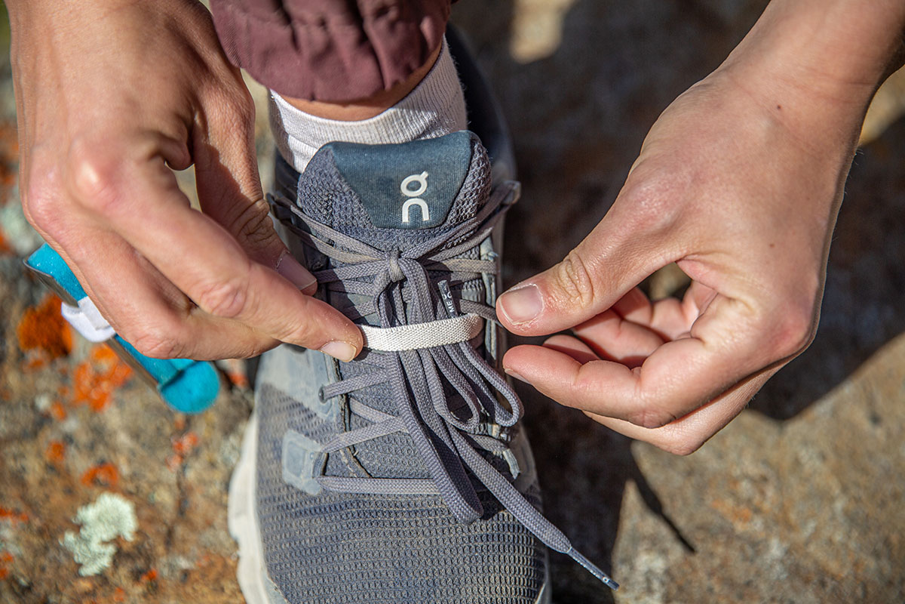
Width-wise, the white elastic lace band at x=422, y=334 comes in at 0.9 centimeters.
The segment joining the white ankle sock at x=378, y=128 and the shoe tongue at x=397, y=186 has a length of 2.4 centimeters.
